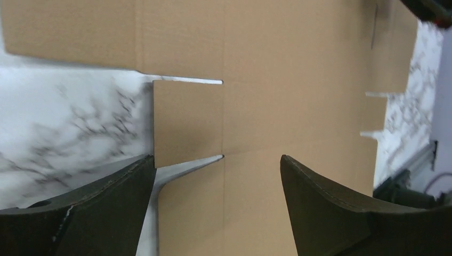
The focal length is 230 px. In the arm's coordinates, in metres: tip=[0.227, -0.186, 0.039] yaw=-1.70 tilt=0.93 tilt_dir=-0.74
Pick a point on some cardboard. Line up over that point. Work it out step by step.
Cardboard: pixel (289, 53)
Spot straight below the gripper: (195, 151)
Offset right in the picture: about 0.101 m
Offset up in the picture: about 0.081 m
Picture right, in the arm's axes = (cos(yaw), sin(yaw)) = (cos(-1.70), sin(-1.70)) = (-0.129, -0.992)
Picture up, in the arm's axes = (-sin(yaw), cos(yaw)) = (0.992, -0.129)
Move = offset right * picture right + offset up * picture up = 0.101 * (-0.129, -0.992) + 0.081 * (0.992, -0.129) = (0.067, -0.111) m
Target = tip + move = (0.227, -0.186) + (0.067, -0.111) = (0.294, -0.297) m
Length of the move = sqrt(0.067^2 + (-0.111)^2) = 0.130 m
Lined up before moving (within 0.02 m)? 0.130 >= 0.02, so no
